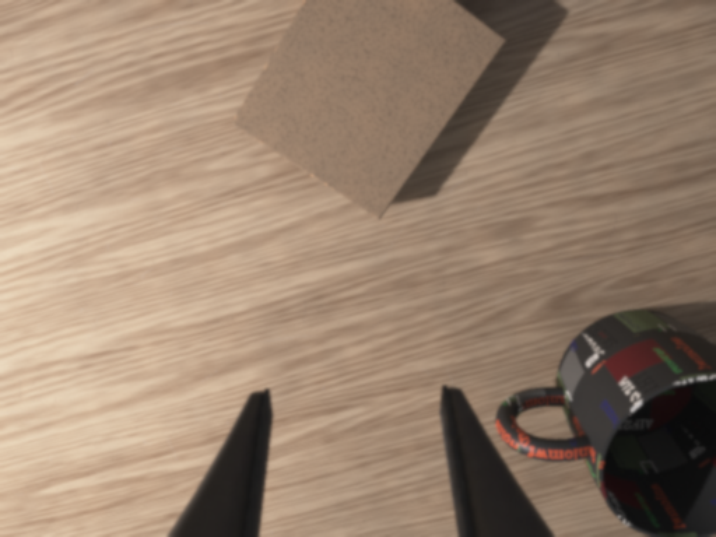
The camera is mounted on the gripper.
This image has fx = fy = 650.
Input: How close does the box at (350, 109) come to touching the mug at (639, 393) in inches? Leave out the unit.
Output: 4
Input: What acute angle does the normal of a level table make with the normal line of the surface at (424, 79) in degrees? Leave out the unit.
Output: 0
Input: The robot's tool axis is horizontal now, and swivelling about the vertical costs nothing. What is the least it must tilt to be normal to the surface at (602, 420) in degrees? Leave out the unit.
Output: 0
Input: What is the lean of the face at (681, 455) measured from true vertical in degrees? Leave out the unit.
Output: 4
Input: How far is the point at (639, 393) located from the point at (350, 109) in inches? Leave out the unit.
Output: 7
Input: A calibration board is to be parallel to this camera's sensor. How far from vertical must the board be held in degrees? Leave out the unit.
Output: 69
